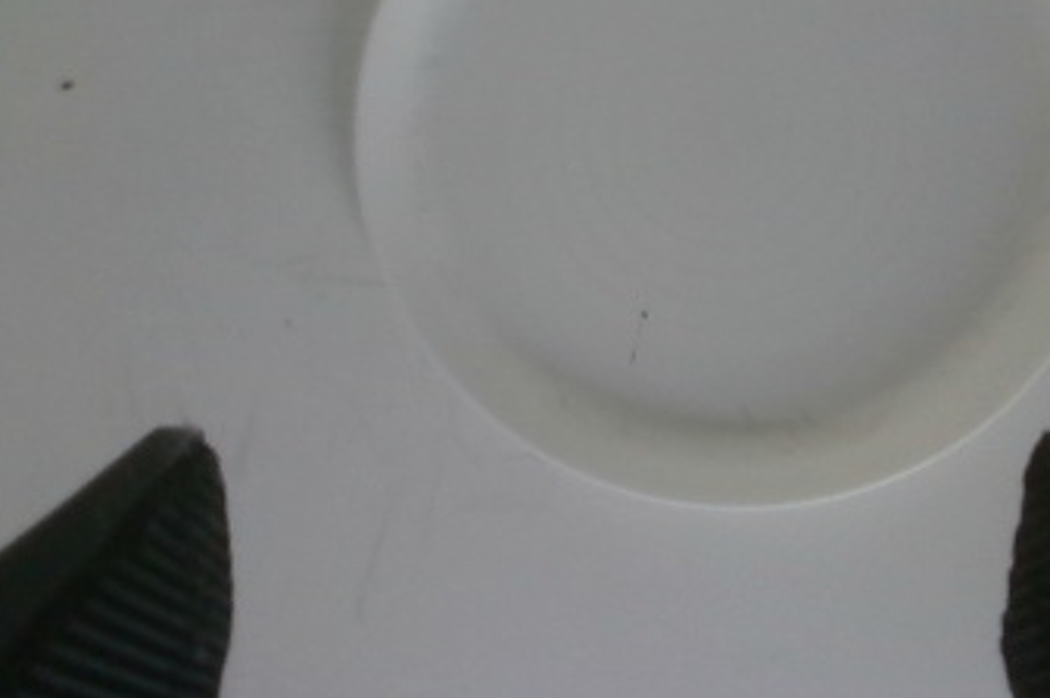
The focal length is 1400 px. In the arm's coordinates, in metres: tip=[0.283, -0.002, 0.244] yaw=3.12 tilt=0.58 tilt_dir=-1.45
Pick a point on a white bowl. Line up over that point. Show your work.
White bowl: at (739, 169)
Going straight down, the gripper lands at: (662, 505)
Error right in the image: about 0.020 m
Error up in the image: about 0.081 m
Image right, in the arm's axes = (cos(yaw), sin(yaw)) = (cos(3.12), sin(3.12)) = (-1.000, 0.022)
Image up, in the arm's axes = (-sin(yaw), cos(yaw)) = (-0.022, -1.000)
Move = error right * image right + error up * image up = 0.020 * (-1.000, 0.022) + 0.081 * (-0.022, -1.000) = (-0.022, -0.081) m
Target = tip + move = (0.283, -0.002) + (-0.022, -0.081) = (0.261, -0.083) m
Distance to move = sqrt((-0.022)^2 + (-0.081)^2) = 0.084 m
Already lined up (within 0.02 m)? 0.084 >= 0.02, so no
